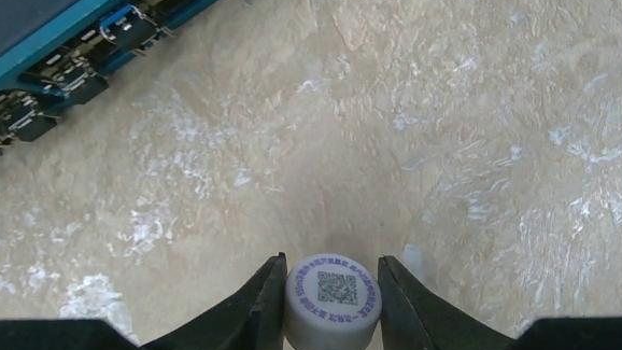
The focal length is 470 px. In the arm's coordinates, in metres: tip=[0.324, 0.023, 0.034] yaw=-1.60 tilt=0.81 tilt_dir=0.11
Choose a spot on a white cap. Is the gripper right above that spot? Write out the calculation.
White cap: at (334, 303)
Spot straight below the gripper: (333, 277)
Gap right in the image ≈ 0.003 m
Gap up in the image ≈ -0.003 m
Image right, in the arm's axes = (cos(yaw), sin(yaw)) = (cos(-1.60), sin(-1.60)) = (-0.029, -1.000)
Image up, in the arm's axes = (-sin(yaw), cos(yaw)) = (1.000, -0.029)
Move = gap right × image right + gap up × image up = 0.003 × (-0.029, -1.000) + (-0.003) × (1.000, -0.029) = (-0.003, -0.003) m
Target = tip + move = (0.324, 0.023) + (-0.003, -0.003) = (0.321, 0.020) m
Length of the move = √((-0.003)² + (-0.003)²) = 0.004 m
Lined up (within 0.02 m)? 0.004 < 0.02, so yes
